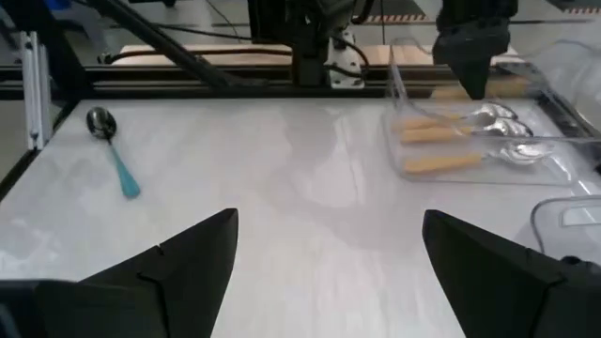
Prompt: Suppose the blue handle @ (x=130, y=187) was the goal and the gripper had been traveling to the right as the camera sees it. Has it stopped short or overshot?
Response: Overshot

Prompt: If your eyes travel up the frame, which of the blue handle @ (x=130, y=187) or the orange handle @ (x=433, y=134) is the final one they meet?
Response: The orange handle

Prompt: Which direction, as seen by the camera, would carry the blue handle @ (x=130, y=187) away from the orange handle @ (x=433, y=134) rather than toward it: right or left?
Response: Left

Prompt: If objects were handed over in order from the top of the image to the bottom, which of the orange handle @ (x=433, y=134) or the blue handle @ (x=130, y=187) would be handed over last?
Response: The blue handle

